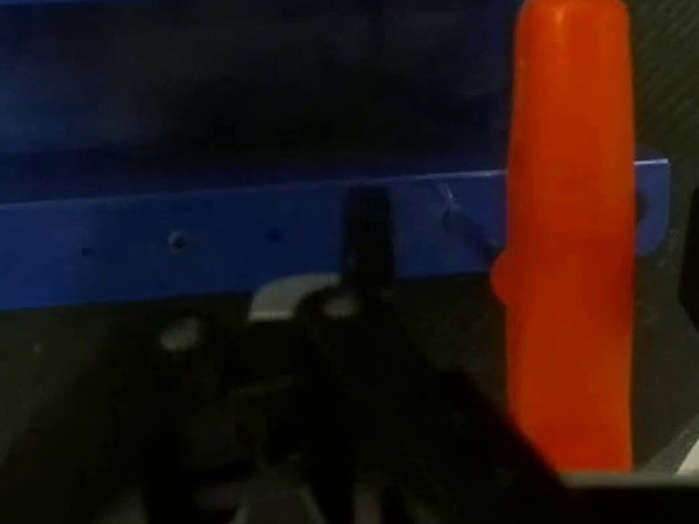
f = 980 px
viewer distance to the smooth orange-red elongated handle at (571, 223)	6 inches
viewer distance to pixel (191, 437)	4 inches
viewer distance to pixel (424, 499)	3 inches
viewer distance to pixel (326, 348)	4 inches
